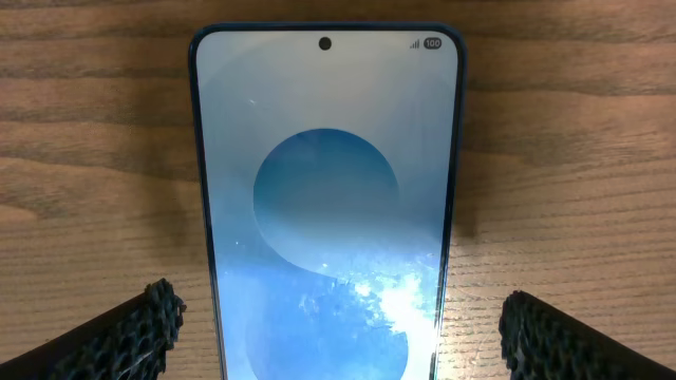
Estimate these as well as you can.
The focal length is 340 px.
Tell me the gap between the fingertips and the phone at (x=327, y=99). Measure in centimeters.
Estimated at 5.9 cm.
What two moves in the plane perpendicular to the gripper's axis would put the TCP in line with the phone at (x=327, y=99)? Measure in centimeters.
You'd move 0.3 cm left and 5.3 cm up.
